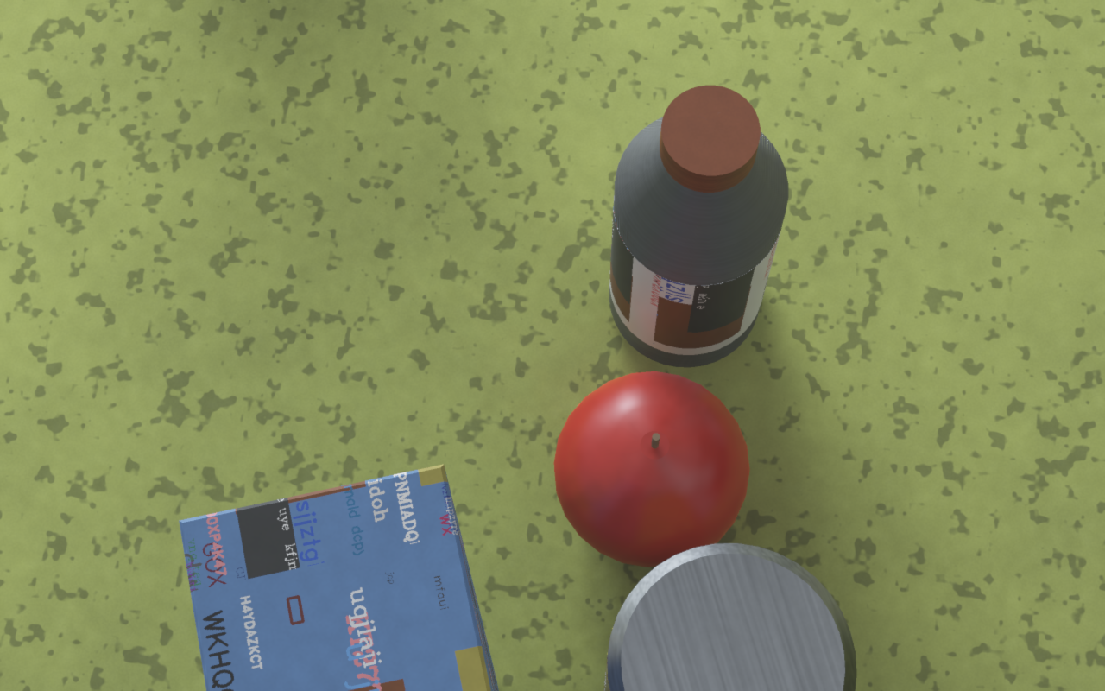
- Range to the bottle at <695, 228>? Round it.
- around 24 in
- Which lies at the greater depth: the surface at <676, 342> or the surface at <763, 650>?
- the surface at <676, 342>
- Is the surface at <137, 639> further away from the camera than the surface at <705, 673>? Return a boolean.
- true
- Along the viewing direction, how far away is the surface at <640, 506>? Round it.
- around 25 in
- How far into the scene is the surface at <988, 322>, counting from the camera? Round it.
- around 28 in
- Depth to the surface at <2, 41>, please. Round it.
- around 30 in
